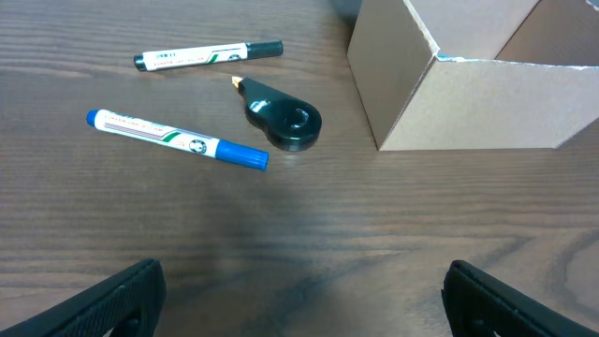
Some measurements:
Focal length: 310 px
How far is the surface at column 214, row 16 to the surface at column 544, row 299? 0.400 m
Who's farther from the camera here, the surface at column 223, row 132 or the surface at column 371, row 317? the surface at column 223, row 132
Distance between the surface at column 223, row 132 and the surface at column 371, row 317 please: 0.176 m
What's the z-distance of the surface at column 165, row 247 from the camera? 0.196 m
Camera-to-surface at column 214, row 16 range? 0.342 m
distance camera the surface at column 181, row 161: 0.233 m
